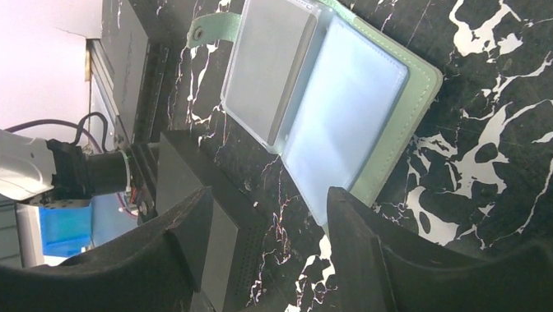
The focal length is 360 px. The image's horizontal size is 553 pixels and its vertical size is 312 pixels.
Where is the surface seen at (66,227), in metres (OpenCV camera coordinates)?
(-0.537, 0.184, 0.905)

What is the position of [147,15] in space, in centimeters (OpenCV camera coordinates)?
(-14.2, -15.6, 38.6)

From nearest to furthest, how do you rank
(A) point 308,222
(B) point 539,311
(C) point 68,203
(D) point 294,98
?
(B) point 539,311 → (D) point 294,98 → (A) point 308,222 → (C) point 68,203

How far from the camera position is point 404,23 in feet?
0.524

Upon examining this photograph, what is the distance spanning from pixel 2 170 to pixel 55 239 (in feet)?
2.052

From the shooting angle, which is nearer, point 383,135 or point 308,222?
point 383,135

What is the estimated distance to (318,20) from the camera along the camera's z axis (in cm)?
18.4

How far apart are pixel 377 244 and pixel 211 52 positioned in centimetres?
26.4

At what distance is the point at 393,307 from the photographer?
0.071 meters

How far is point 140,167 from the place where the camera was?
495 mm

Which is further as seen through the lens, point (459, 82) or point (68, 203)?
point (68, 203)

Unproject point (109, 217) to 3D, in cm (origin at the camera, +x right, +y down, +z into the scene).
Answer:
(-35.5, 12.9, 75.3)

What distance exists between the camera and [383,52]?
148 millimetres

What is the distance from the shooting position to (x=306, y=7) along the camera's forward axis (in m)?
0.187

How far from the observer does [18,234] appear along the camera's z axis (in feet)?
7.823

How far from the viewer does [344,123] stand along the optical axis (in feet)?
0.558

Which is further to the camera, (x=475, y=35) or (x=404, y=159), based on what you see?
(x=404, y=159)

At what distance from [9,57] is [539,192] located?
0.791 meters

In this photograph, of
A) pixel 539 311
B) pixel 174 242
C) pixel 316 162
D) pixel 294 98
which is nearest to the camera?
pixel 539 311

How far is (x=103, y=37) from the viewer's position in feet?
2.010

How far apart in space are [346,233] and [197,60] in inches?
10.54

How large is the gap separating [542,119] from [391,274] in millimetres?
94

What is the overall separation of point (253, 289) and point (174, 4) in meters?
0.285
